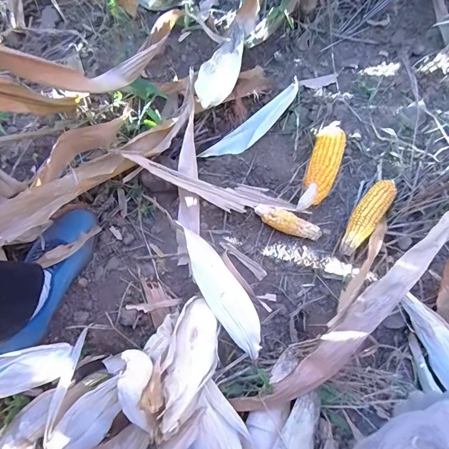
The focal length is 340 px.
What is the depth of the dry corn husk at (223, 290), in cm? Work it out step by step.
Opposite edges: (175, 221), (260, 349)
Actual size ≈ 23.5 cm
Size in pixels = √((260 − 175)² + (349 − 221)²) = 154 px
Depth = focal length × actual size / size in pixels = 340 × 23.5 / 154 = 51.9 cm
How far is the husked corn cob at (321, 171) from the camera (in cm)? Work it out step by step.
Opposite edges: (336, 120), (312, 205)
Actual size ≈ 15.4 cm
Size in pixels = √((336 − 312)² + (205 − 120)²) = 88 px
Depth = focal length × actual size / size in pixels = 340 × 15.4 / 88 = 59.5 cm
